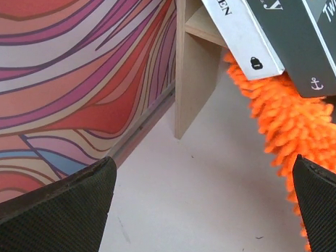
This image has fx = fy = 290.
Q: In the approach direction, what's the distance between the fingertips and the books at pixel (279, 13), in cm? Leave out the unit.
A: 12.3
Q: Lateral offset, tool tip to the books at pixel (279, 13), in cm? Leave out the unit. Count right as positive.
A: 5.7
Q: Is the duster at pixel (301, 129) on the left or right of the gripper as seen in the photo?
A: right
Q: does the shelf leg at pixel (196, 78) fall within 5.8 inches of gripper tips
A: No
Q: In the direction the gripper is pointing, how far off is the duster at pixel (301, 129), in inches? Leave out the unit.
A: 3.5
